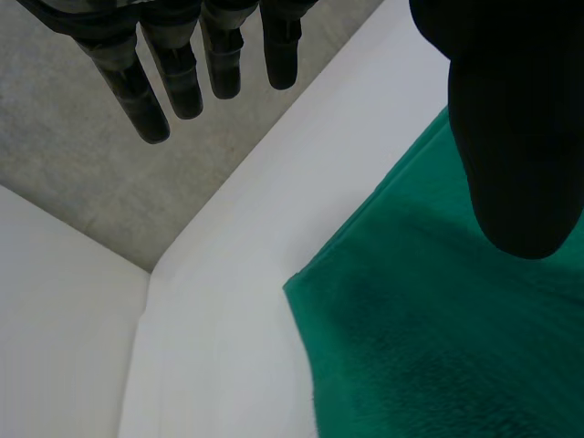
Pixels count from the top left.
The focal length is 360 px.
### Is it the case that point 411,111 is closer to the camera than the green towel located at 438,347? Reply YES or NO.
NO.

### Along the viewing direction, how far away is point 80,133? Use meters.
0.591 m.

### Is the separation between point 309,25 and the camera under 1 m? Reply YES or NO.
YES.

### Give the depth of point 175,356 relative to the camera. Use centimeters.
36.9 cm.

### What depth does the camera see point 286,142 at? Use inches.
21.3 in.

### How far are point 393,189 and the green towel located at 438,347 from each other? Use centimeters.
12.9 cm.

